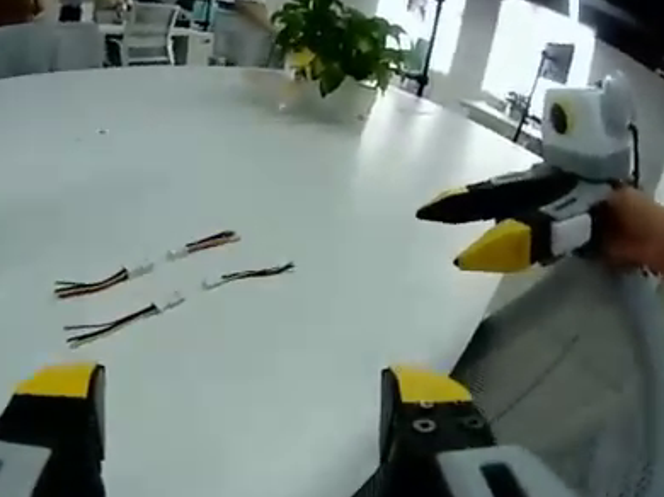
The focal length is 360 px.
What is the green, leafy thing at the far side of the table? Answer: It is a potted plant.
I need the actual distance from point (407, 417) to the round white desk seen at (48, 171), not the on-screen one. No need to be exact. Answer: Looks like 19 inches.
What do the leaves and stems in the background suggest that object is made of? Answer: It seems to be made of living or artificial plant material.
Compare the round white desk seen at (48, 171) with point (29, 290): which one is closer to the camera? Answer: The closer one is point (29, 290).
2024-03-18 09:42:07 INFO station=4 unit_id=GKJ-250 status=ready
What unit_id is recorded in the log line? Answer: GKJ-250
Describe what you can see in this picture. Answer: Short bundles of thin wires with white connectors lie on a white table in a bright room, with a leafy plant behind them and a hand holding a yellow-tipped gripper on the right.
